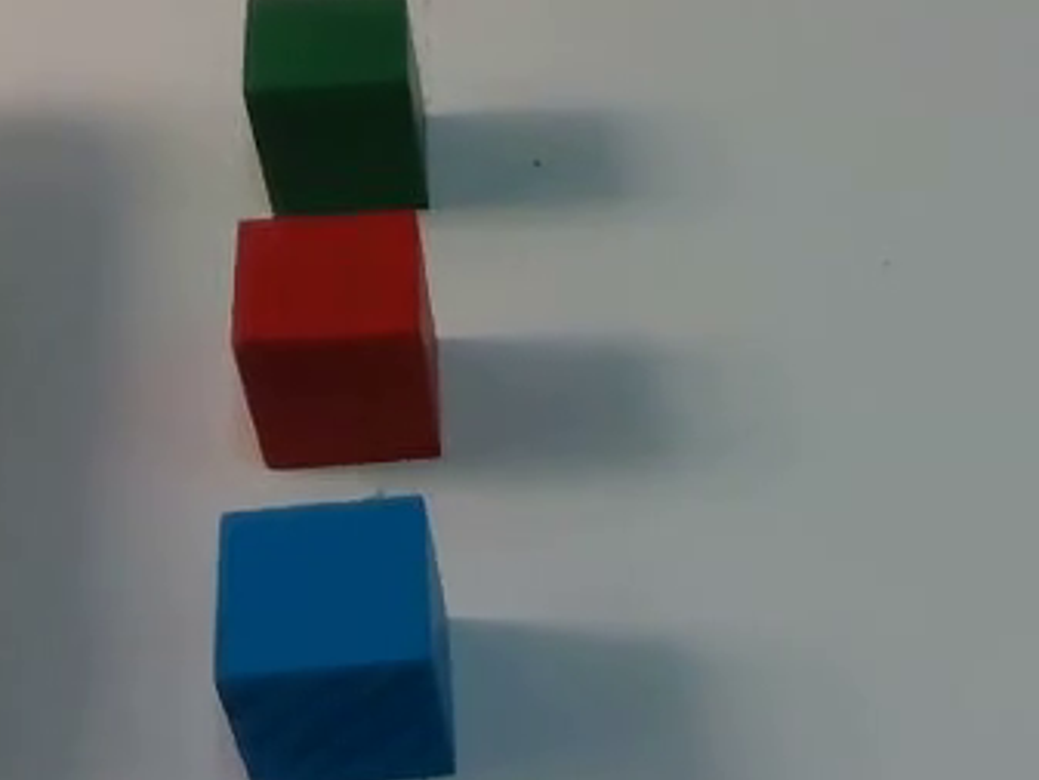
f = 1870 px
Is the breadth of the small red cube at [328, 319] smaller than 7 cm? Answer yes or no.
Yes
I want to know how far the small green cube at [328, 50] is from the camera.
56.3 cm
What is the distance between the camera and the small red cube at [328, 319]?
49.3 cm
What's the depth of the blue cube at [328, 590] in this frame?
42.8 cm
